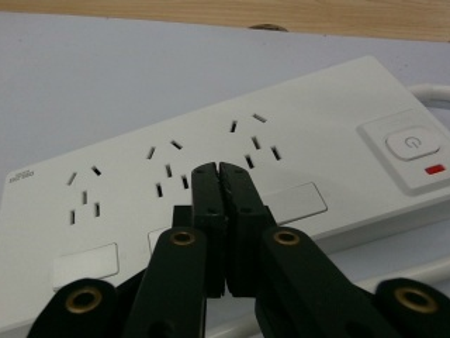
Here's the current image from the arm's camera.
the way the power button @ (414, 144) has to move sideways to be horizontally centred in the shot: left.
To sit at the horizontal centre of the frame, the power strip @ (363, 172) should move left.
